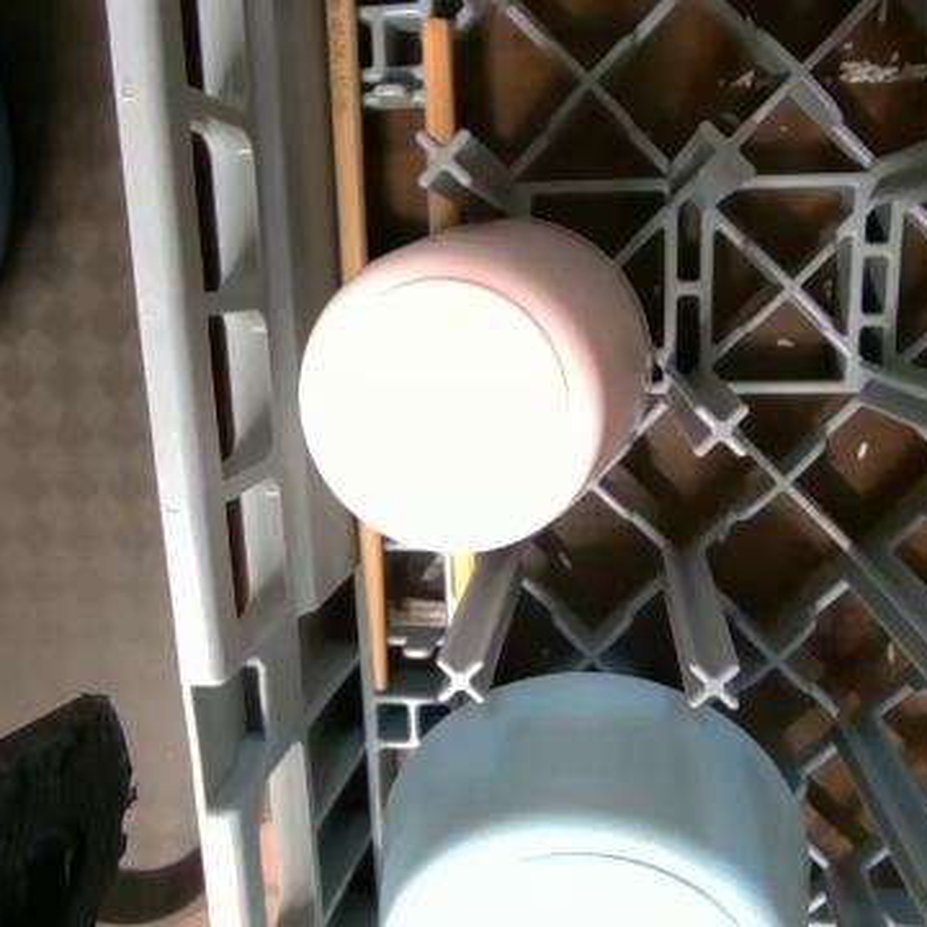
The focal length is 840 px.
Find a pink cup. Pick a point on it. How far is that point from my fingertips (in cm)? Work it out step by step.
Where the fingertips would meet: pixel (521, 767), depth ≈ 9.5 cm
Pink cup: pixel (467, 387), depth ≈ 14.7 cm
Ahead = object depth - fingertip depth = 14.7 - 9.5 = 5.2 cm
Right of the fingertips ≈ -1.0 cm
Down from the fingertips ≈ -4.8 cm
Total distance = √(ahead² + right² + down²) = √(5.2² + (-1.0)² + (-4.8)²) = 7.1 cm
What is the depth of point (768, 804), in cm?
20.8
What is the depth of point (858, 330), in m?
0.227
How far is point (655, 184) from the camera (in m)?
0.228
